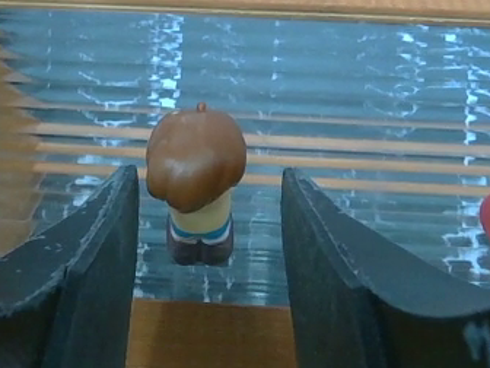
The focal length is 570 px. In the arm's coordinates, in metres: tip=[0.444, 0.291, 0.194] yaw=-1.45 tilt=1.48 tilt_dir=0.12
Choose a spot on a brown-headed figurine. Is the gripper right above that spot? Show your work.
Brown-headed figurine: pixel (197, 149)
Spot straight below the gripper: (210, 182)
Offset right in the picture ≈ -0.001 m
Offset up in the picture ≈ -0.005 m (measured parallel to the ground, though from here the point appears above the landing spot)
Picture right, in the arm's axes = (cos(yaw), sin(yaw)) = (cos(-1.45), sin(-1.45)) = (0.121, -0.993)
Picture up, in the arm's axes = (-sin(yaw), cos(yaw)) = (0.993, 0.121)
Move = offset right × picture right + offset up × picture up = -0.001 × (0.121, -0.993) + (-0.005) × (0.993, 0.121) = (-0.005, 0.000) m
New position = tip + move = (0.444, 0.291) + (-0.005, 0.000) = (0.439, 0.291) m
Length of the move = √((-0.005)² + 0.000²) = 0.005 m
Lined up (within 0.02 m)? 0.005 < 0.02, so yes
